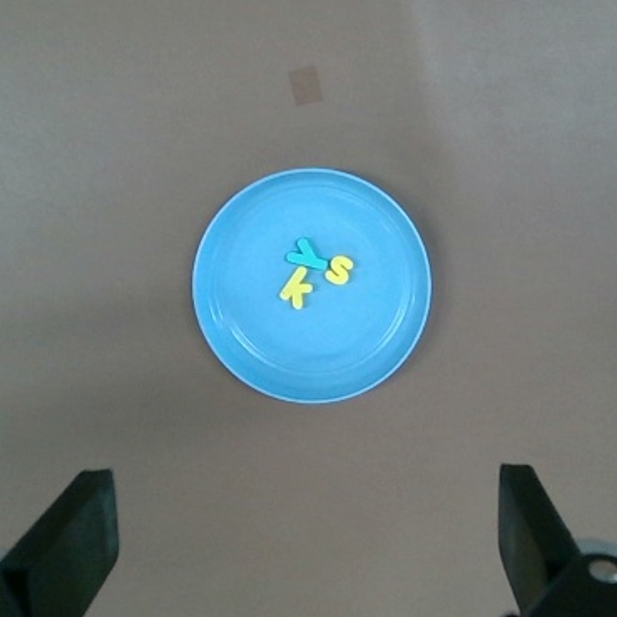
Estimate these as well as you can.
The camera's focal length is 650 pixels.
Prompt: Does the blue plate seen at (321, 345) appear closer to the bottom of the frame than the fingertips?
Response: no

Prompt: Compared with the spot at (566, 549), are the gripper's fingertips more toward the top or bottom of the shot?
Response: top

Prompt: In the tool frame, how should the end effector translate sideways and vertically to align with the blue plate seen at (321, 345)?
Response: left: 0.6 inches, then down: 2.7 inches

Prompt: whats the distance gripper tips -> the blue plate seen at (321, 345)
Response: 15.6 inches

